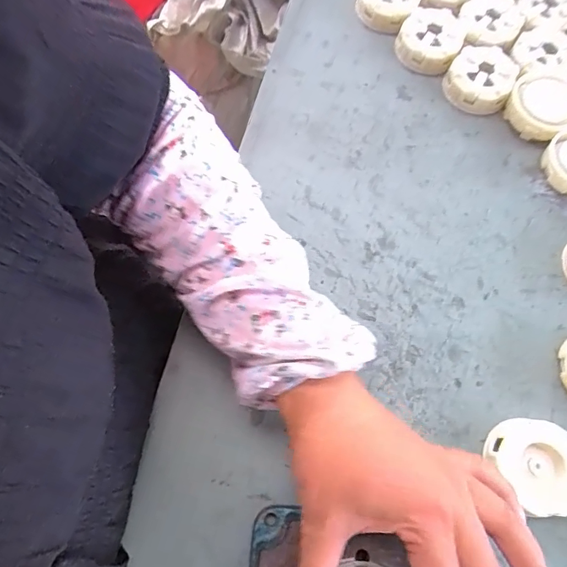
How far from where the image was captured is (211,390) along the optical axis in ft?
1.06

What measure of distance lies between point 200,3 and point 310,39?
0.567 feet

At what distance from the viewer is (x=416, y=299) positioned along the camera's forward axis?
35.2 centimetres

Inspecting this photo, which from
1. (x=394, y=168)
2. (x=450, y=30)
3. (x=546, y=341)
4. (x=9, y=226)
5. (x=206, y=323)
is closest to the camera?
(x=9, y=226)

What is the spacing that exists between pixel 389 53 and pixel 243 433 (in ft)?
1.26

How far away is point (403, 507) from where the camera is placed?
0.696 ft

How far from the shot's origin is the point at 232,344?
25.4cm

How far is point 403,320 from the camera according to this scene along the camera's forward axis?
13.60 inches

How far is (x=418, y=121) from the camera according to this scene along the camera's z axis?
41.3 centimetres

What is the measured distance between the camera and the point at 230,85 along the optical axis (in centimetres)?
65.9

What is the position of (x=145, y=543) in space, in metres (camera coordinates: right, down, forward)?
(-0.089, 0.167, 0.279)

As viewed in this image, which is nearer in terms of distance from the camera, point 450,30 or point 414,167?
point 414,167

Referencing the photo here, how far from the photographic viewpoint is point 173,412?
312 mm

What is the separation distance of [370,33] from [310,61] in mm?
75

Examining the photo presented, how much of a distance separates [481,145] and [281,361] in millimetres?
310

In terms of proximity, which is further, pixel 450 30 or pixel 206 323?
pixel 450 30

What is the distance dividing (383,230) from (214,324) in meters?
0.18

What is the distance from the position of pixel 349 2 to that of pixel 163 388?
436mm

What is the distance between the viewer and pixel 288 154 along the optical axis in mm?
391

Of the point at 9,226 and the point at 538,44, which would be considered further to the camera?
the point at 538,44

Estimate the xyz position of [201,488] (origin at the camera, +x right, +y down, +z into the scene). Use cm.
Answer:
(-5.6, 14.0, 29.6)

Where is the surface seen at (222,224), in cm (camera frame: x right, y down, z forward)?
(-3.7, -3.5, 26.0)

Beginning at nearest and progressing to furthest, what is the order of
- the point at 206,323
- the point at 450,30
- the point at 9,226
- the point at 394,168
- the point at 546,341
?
the point at 9,226 < the point at 206,323 < the point at 546,341 < the point at 394,168 < the point at 450,30
